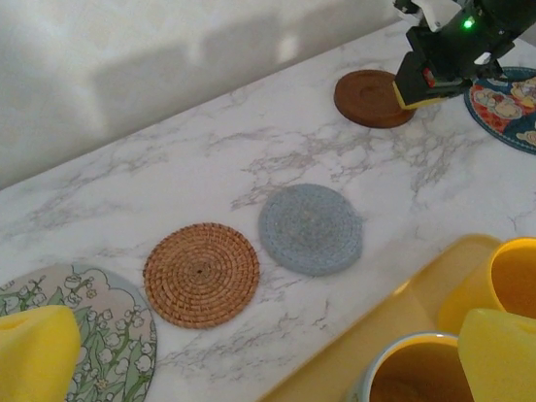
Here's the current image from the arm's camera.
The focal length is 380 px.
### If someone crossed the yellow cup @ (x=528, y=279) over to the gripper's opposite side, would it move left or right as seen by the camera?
left

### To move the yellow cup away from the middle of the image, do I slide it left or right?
right

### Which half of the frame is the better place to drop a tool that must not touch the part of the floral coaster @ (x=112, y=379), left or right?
right

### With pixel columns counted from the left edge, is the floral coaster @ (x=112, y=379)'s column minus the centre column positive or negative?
negative

